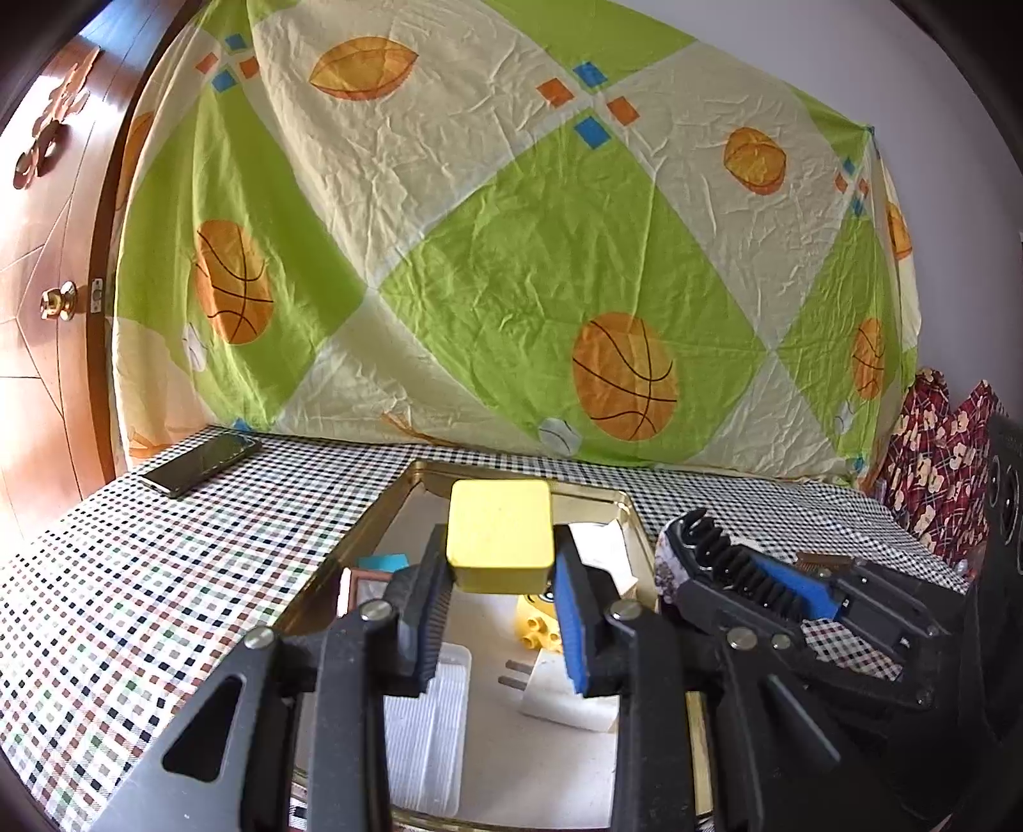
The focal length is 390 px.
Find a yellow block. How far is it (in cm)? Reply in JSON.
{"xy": [500, 534], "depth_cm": 10.5}
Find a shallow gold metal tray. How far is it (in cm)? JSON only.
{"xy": [625, 507], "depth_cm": 32.0}
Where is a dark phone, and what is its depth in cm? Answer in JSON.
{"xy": [201, 463], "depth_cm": 34.3}
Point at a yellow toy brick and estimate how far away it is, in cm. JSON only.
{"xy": [539, 617], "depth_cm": 20.0}
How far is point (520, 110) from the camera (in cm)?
34.1
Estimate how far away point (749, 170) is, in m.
0.378
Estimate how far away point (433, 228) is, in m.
0.383
